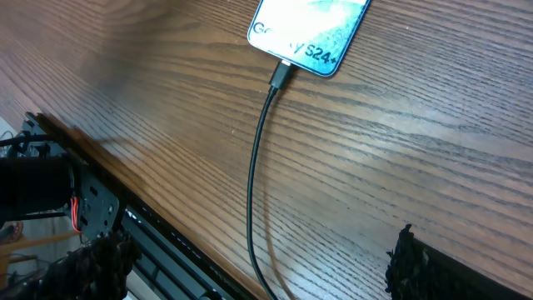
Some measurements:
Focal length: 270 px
Suppose the dark rail at pixel (125, 220) and the phone at pixel (311, 29) swapped spots. In the image, which side of the phone at pixel (311, 29) would the dark rail at pixel (125, 220) then be on: left or right?
=> right
Before grasping, the arm should get the dark rail at pixel (125, 220) into the image centre. Should the camera yaw right or left?
=> left
Suppose the image is a map with north at the top. Is the phone at pixel (311, 29) north of the dark rail at pixel (125, 220)?
=> yes
If y counts upward from the bottom of the image, does max(y of the dark rail at pixel (125, 220), y of the phone at pixel (311, 29)) equal the y of the dark rail at pixel (125, 220)?
=> no
